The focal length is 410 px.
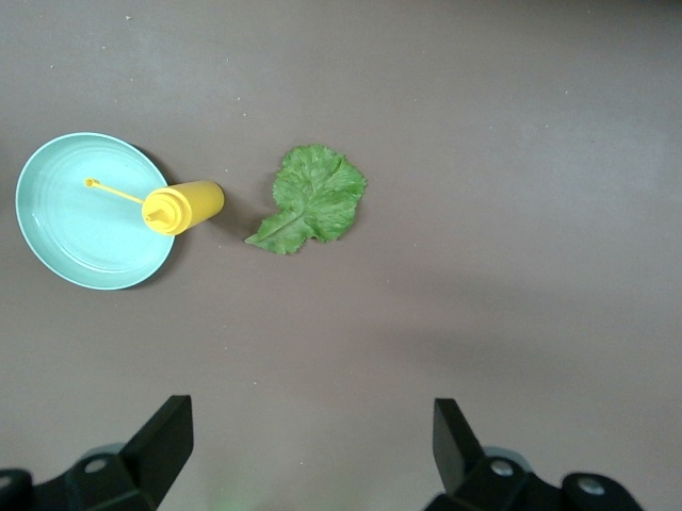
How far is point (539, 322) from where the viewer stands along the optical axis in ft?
1.920

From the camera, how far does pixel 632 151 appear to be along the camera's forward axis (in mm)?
533

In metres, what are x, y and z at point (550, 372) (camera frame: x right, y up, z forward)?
(0.304, -0.169, 0.604)

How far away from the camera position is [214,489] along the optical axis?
2.104 ft

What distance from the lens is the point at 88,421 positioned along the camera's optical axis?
610 mm

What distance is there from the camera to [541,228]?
1.818ft

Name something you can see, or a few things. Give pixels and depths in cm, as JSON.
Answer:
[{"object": "mint-green plate", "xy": [75, 229], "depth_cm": 53.7}, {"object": "green lettuce leaf", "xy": [311, 200], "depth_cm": 53.2}, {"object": "yellow squeeze bottle", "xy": [183, 207], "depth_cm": 40.2}]

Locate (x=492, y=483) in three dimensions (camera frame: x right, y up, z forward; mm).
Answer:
(36, -54, 98)

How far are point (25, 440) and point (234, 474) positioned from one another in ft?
1.039

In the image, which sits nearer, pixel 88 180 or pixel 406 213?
pixel 88 180

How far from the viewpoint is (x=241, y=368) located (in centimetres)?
59.4

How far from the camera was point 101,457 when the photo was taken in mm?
111

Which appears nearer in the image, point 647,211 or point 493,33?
point 493,33

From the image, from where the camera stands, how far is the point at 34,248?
52.1cm

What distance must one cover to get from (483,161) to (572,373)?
34.3 centimetres

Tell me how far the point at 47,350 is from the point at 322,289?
40.4cm

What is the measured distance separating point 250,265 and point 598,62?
0.512 metres

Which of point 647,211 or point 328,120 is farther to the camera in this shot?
point 647,211
